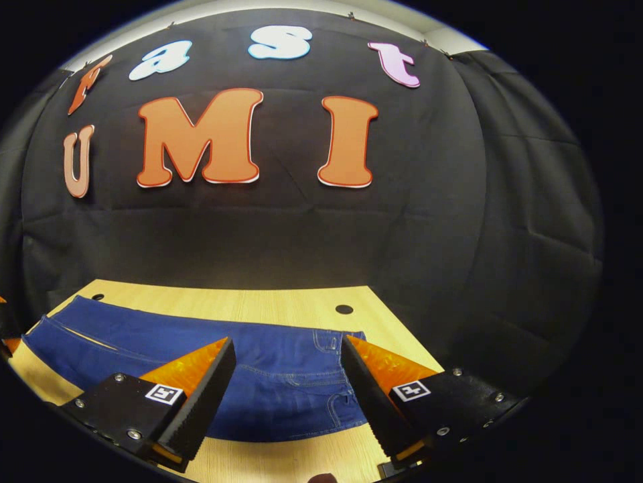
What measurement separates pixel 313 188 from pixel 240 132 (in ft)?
0.74

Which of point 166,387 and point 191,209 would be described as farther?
point 191,209

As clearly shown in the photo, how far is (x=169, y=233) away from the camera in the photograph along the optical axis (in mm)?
445

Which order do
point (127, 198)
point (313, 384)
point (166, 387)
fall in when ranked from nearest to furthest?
point (166, 387) → point (313, 384) → point (127, 198)

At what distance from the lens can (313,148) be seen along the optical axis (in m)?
0.45

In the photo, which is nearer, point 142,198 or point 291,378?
point 291,378

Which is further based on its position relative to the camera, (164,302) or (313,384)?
(164,302)

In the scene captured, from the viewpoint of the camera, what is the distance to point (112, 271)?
433 mm

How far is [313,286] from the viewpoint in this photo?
0.62 meters

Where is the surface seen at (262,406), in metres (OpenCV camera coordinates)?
(-0.072, 0.280, 0.221)

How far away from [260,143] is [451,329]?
0.88 metres

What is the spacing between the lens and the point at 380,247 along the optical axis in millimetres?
605

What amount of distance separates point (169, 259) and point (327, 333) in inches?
18.46

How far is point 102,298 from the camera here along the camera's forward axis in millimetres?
368

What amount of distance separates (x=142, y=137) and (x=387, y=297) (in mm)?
888

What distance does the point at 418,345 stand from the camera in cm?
39.2

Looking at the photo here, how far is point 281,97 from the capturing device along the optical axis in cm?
40.2

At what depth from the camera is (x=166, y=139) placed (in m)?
0.36

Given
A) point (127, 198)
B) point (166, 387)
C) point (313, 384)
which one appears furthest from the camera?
point (127, 198)

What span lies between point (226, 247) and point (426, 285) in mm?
605

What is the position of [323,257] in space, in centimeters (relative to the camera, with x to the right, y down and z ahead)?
(0.5, 4.8, 57.8)

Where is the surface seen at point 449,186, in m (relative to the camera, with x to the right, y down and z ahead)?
(0.381, -0.177, 0.525)

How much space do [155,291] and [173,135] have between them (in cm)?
51.4
